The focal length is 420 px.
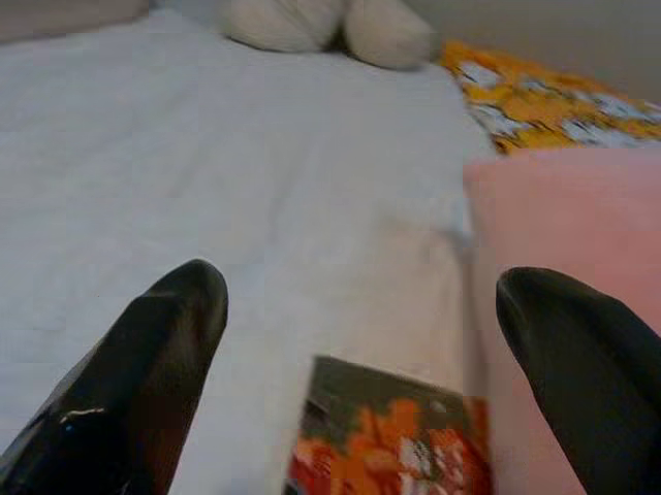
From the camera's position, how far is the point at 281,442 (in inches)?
9.02

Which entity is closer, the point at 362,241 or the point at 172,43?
the point at 362,241

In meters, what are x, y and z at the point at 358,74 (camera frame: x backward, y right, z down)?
(-0.846, 0.056, -0.340)

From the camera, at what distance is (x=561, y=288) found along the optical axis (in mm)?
84

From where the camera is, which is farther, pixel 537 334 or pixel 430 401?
pixel 430 401

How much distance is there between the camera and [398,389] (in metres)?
0.265

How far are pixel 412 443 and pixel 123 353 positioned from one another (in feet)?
0.695

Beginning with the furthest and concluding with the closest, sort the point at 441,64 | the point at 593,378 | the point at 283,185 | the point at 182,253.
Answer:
the point at 441,64
the point at 283,185
the point at 182,253
the point at 593,378

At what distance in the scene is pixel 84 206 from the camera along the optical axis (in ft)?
1.182

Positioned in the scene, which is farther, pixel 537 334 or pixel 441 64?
pixel 441 64

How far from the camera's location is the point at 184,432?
0.248 feet

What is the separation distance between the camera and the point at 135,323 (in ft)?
0.227

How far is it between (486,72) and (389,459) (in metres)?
0.969

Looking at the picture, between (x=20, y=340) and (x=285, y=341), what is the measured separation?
159 mm

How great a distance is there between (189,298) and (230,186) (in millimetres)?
365

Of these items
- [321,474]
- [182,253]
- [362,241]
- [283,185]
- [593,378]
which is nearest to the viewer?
[593,378]

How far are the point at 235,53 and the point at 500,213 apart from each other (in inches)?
28.56

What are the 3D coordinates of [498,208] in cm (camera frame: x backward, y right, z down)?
(-28.8, 11.5, -2.3)

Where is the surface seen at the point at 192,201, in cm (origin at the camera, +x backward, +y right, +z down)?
(-39.6, -13.1, -3.9)

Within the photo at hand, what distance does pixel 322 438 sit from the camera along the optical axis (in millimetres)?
228

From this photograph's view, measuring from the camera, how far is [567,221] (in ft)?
0.775

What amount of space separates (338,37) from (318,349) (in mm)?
879

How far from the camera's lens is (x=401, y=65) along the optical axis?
0.929 meters
